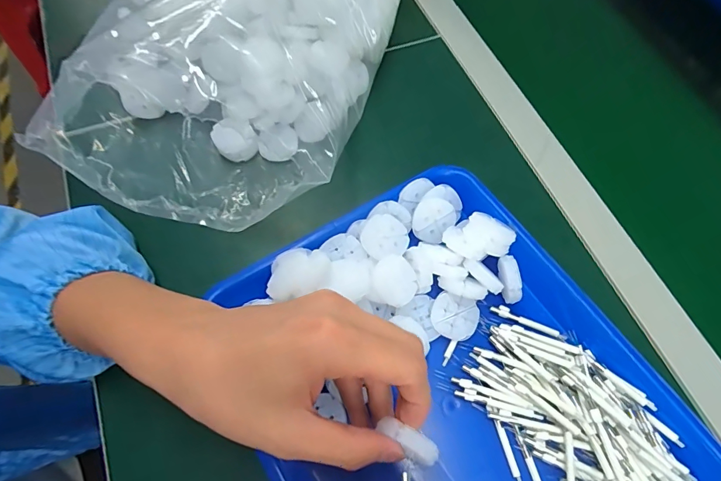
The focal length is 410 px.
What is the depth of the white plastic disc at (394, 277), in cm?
28.8
